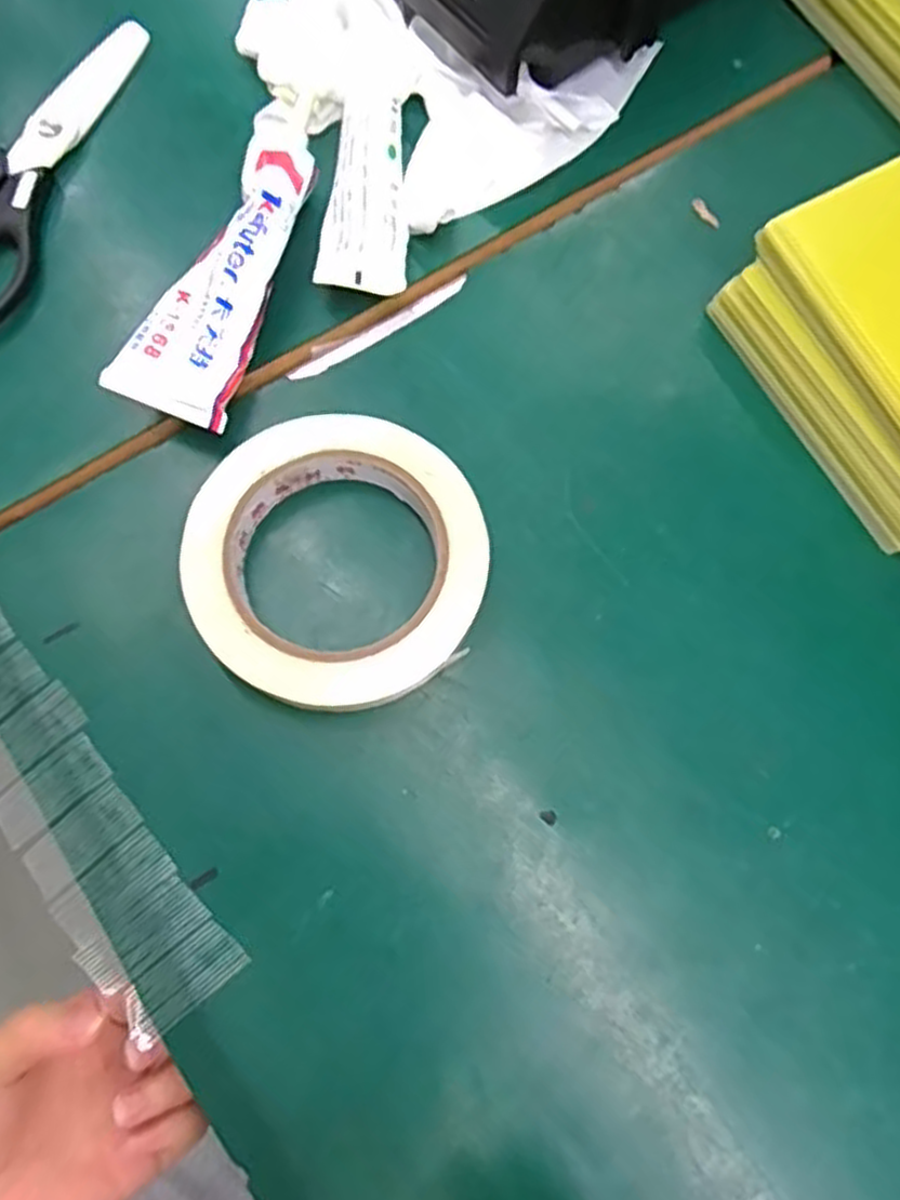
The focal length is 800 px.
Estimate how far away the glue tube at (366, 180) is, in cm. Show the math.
Opposite edges: (392, 93), (357, 292)
Real size ≈ 9.2 cm
Size in pixels = sqrt((392 - 357)^2 + (292 - 93)^2) = 202 px
Distance = focal length * real size / size in pixels = 800 * 9.2 / 202 = 36.4 cm
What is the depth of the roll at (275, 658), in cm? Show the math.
Opposite edges: (178, 562), (491, 562)
Real size ≈ 12.1 cm
Size in pixels = 491 - 178 = 313 px
Distance = focal length * real size / size in pixels = 800 * 12.1 / 313 = 30.9 cm
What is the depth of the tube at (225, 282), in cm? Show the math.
Opposite edges: (284, 104), (158, 412)
Real size ≈ 14.3 cm
Size in pixels = sqrt((284 - 158)^2 + (412 - 104)^2) = 333 px
Distance = focal length * real size / size in pixels = 800 * 14.3 / 333 = 34.4 cm
